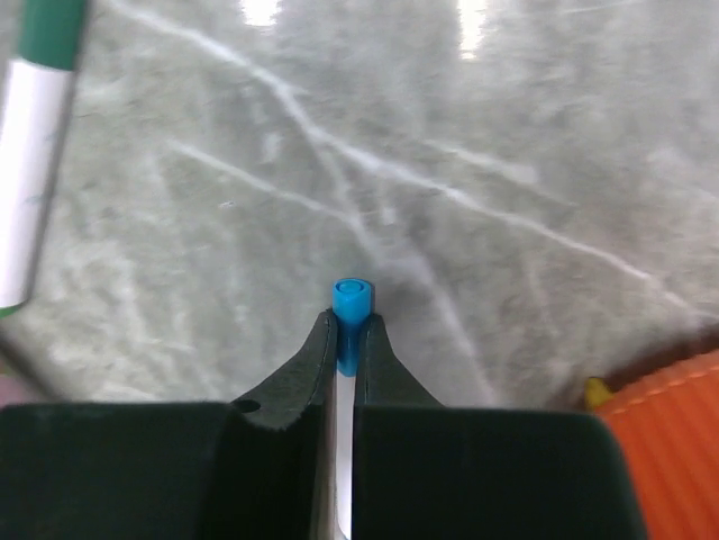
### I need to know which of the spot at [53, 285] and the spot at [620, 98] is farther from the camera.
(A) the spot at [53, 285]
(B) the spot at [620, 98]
A

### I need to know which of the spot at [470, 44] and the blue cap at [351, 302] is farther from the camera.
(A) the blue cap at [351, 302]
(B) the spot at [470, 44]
A

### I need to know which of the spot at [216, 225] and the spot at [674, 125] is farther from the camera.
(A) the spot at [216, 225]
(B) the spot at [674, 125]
A

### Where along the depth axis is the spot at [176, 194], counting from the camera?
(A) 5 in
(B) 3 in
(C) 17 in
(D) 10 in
A

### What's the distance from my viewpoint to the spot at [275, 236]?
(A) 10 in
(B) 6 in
B

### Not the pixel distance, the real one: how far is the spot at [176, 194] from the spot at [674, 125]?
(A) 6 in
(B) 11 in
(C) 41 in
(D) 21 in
A

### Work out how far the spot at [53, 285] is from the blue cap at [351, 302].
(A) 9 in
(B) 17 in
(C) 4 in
C

